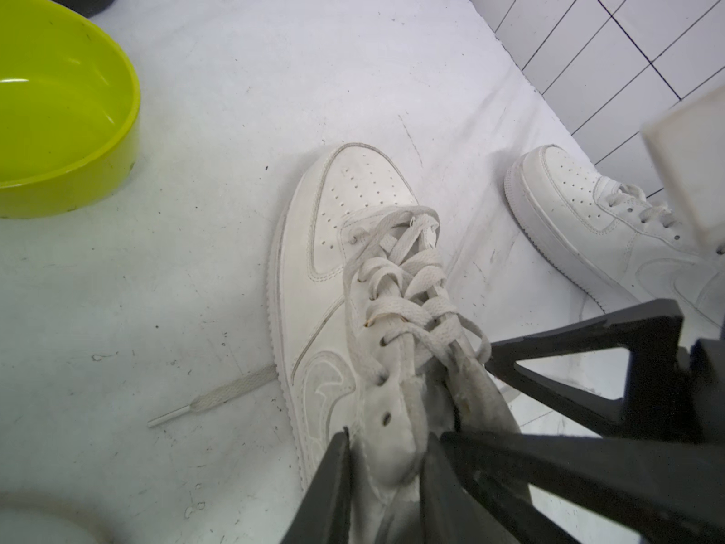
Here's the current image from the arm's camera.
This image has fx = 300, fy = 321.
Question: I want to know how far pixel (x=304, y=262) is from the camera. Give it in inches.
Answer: 6.7

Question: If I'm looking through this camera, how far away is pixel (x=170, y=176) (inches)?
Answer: 7.9

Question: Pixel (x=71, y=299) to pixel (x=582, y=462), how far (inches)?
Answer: 8.8

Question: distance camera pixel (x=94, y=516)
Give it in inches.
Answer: 5.3

